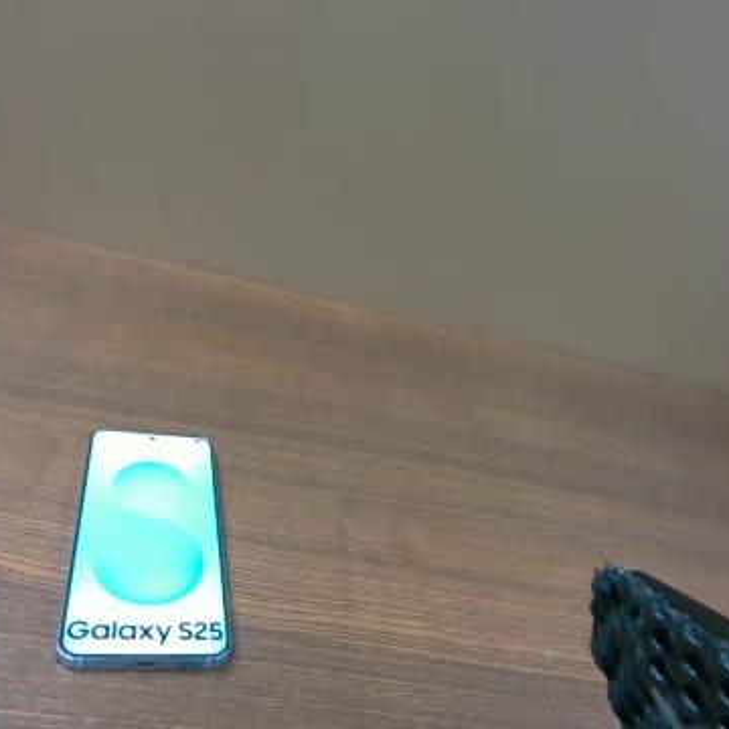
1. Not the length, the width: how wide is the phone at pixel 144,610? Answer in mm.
68
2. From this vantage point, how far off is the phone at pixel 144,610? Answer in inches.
11.0
